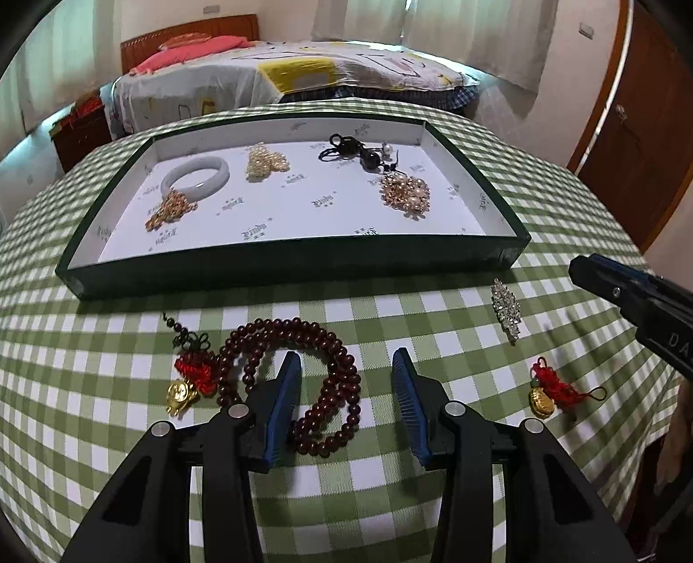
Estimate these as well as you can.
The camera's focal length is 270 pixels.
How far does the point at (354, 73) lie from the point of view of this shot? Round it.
Looks like 58 centimeters.

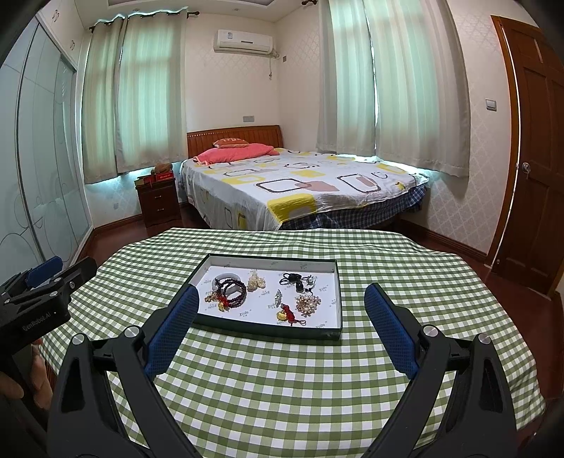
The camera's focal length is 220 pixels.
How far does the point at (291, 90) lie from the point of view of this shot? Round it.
Looks like 254 centimeters.

